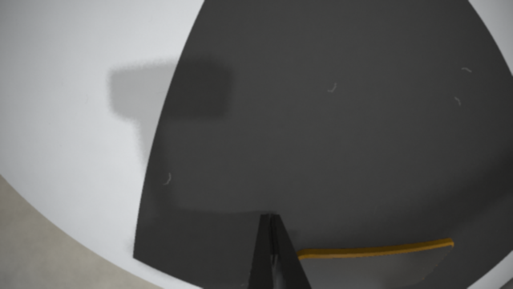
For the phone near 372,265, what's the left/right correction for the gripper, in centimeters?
right by 8.2 cm
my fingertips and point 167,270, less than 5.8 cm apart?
no
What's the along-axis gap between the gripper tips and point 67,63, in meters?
0.006 m
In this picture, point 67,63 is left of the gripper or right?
left
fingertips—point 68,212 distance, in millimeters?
208 mm
